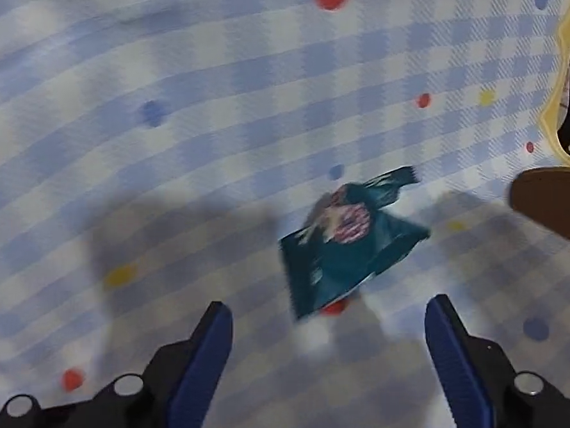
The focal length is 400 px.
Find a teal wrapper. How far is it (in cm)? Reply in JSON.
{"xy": [351, 240], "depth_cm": 17.9}
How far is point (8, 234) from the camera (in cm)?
11.8
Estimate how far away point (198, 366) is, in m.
0.088
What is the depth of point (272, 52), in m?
0.154
